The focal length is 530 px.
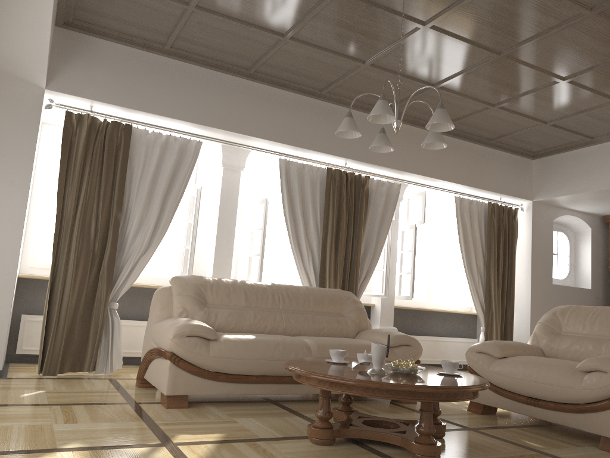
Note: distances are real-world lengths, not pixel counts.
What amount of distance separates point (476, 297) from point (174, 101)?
4.26 m

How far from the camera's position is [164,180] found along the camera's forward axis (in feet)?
16.0

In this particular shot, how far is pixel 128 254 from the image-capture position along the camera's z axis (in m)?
4.74

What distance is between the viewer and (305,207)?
5.59 metres

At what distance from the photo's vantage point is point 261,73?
5107mm

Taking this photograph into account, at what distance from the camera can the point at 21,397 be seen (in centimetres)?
339

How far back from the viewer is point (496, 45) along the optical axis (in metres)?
4.25

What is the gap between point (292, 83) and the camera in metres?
5.26

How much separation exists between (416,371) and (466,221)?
13.3ft

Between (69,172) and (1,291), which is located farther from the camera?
(69,172)

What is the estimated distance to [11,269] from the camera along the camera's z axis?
4.09 metres

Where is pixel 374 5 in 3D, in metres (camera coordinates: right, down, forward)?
(0.50, -1.60, 3.79)

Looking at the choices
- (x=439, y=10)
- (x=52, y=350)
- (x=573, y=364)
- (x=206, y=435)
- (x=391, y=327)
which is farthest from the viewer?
(x=391, y=327)

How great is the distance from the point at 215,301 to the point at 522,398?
238 cm

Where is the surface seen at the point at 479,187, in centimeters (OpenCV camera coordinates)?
(215, -51, 651)

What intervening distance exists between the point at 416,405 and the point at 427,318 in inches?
116

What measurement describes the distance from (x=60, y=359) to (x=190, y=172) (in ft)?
6.48

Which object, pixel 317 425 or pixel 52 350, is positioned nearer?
pixel 317 425

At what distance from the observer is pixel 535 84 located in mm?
4882

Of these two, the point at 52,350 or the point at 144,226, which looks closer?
the point at 52,350

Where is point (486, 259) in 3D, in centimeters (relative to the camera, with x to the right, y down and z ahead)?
(228, 38, 662)

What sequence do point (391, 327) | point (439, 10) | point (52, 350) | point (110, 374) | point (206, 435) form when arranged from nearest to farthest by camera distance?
point (206, 435) → point (439, 10) → point (52, 350) → point (110, 374) → point (391, 327)

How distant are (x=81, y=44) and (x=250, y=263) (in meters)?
2.64
